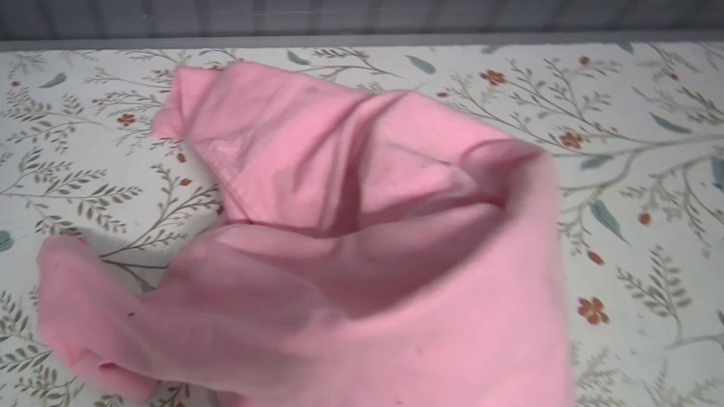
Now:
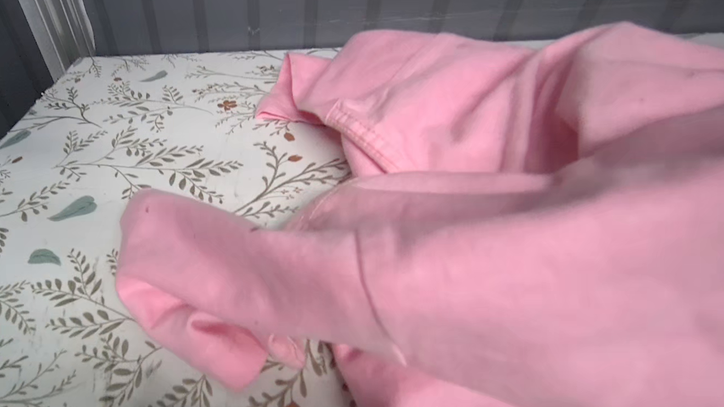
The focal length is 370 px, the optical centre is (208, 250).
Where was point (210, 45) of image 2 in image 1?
[108, 31]
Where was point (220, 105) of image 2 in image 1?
[119, 120]
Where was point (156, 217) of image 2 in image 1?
[65, 274]
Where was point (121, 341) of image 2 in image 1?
[50, 370]
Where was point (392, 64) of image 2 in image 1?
[257, 103]
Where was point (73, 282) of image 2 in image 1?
[3, 321]
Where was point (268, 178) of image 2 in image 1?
[163, 204]
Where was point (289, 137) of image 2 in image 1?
[181, 158]
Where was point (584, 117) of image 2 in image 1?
[363, 193]
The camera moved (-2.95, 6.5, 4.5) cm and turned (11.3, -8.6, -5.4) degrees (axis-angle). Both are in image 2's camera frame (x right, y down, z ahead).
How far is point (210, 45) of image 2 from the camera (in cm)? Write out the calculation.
Same point in image 1: (108, 31)
Lens distortion: small, but non-square pixels can throw off triangulation
Estimated depth ≈ 40.9 cm
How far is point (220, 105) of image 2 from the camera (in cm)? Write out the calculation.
Same point in image 1: (119, 120)
Lens distortion: small, but non-square pixels can throw off triangulation
Estimated depth ≈ 30.0 cm
